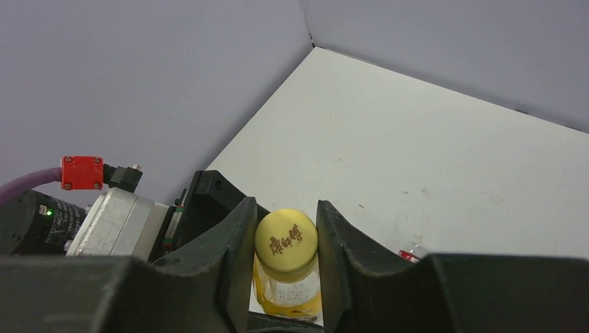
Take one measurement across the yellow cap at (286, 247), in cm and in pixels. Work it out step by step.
Physical span ~ 3.1 cm
Edges: (286, 209), (286, 282)
Apparent span = 282 - 209 = 73 px
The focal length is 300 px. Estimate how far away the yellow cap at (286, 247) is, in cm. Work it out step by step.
Depth = focal length * physical span / apparent span = 300 * 3.1 / 73 = 12.7 cm
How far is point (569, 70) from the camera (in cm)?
50.9
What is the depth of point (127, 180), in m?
0.167
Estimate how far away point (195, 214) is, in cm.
21.5
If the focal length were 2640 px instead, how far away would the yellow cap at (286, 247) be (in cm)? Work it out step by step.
Depth = focal length * physical span / apparent span = 2640 * 3.1 / 73 = 112.1 cm
